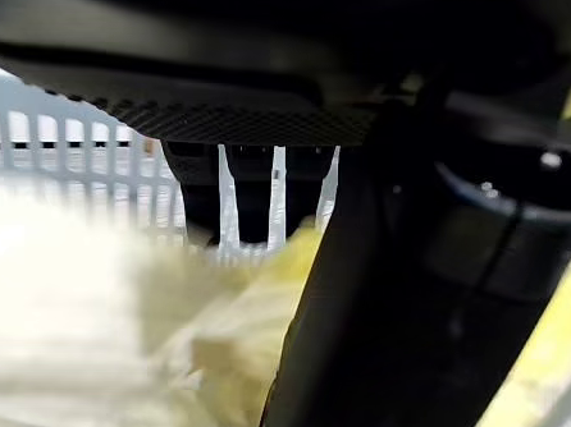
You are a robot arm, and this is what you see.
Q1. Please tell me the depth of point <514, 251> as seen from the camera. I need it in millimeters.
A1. 51

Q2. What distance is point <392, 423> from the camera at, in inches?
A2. 2.6

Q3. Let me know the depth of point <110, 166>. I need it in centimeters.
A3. 25.0

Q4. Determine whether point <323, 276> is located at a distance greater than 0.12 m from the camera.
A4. no

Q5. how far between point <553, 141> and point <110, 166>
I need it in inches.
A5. 9.6

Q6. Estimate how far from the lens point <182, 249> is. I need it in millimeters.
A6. 137

